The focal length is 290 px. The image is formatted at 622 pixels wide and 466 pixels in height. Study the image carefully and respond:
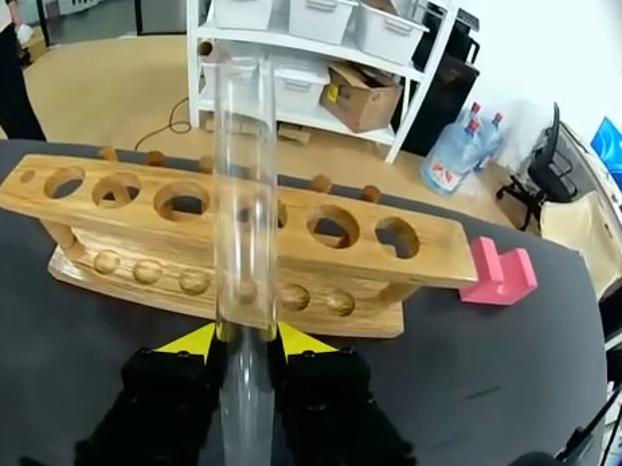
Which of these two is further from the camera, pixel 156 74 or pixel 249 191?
pixel 156 74

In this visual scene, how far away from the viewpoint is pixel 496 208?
1689 mm

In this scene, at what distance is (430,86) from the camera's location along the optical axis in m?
1.348

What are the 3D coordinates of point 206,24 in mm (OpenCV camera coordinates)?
(-434, -970, 987)

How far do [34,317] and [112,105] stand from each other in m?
1.930

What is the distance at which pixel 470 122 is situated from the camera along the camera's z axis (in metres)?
1.297

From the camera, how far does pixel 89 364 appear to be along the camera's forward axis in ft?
0.380

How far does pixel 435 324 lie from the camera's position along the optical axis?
0.198m

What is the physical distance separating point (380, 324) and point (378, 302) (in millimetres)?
14

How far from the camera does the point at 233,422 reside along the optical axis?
3.20 inches

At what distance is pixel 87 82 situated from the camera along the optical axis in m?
1.517

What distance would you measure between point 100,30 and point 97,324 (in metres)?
3.867

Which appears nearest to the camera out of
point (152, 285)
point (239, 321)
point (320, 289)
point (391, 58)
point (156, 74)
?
point (239, 321)

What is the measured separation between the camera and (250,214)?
3.58 inches

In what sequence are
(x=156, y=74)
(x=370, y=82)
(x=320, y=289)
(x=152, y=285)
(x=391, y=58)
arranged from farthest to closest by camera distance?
1. (x=156, y=74)
2. (x=370, y=82)
3. (x=391, y=58)
4. (x=320, y=289)
5. (x=152, y=285)

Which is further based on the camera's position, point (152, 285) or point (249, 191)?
point (152, 285)

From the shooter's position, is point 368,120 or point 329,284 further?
point 368,120

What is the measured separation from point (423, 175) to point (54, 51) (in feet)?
13.588

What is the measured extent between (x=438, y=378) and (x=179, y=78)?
2.246m

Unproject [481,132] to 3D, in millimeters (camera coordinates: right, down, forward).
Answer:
(1198, -649, 1595)

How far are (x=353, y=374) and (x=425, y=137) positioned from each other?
5.982 feet

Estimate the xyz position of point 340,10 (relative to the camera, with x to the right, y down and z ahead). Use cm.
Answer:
(17.4, -90.7, 90.4)

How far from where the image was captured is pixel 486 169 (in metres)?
1.960
